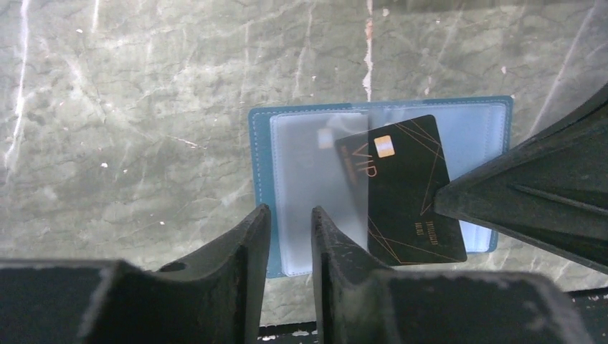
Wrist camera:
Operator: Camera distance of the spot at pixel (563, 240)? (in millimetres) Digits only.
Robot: 133
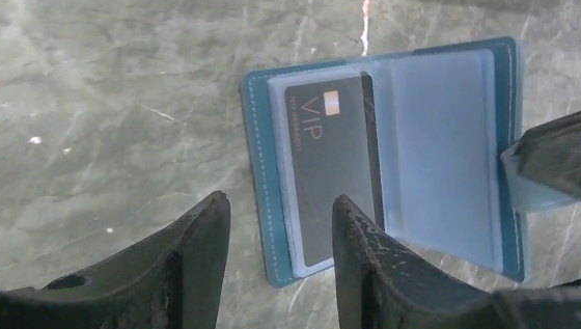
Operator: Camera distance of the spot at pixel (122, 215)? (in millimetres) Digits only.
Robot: 184
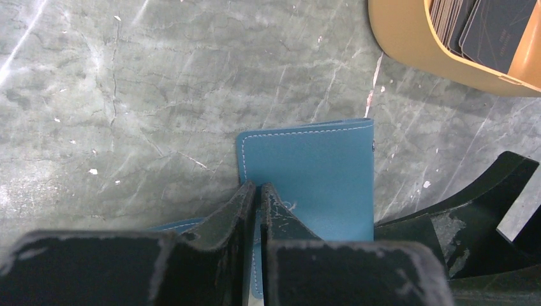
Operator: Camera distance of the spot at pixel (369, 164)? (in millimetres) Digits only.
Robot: 153
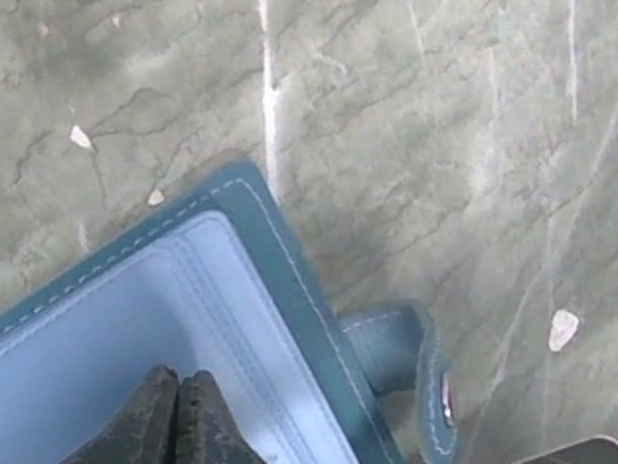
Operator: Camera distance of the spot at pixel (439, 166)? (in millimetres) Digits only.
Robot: 185
